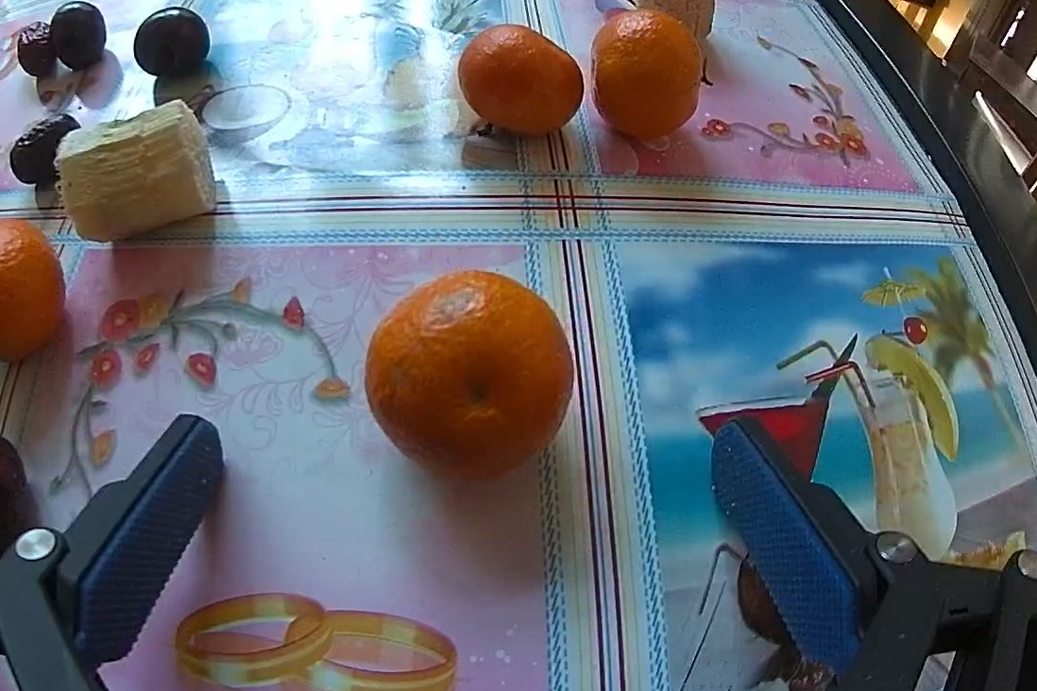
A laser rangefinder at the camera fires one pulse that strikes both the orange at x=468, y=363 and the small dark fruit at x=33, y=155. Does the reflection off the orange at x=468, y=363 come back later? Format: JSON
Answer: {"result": "no"}
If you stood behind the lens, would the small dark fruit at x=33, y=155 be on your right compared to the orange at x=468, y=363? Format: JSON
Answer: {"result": "no"}
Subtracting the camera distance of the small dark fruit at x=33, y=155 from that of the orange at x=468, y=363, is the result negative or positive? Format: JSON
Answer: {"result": "negative"}
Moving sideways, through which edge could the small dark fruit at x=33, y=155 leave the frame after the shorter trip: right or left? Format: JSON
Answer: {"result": "left"}
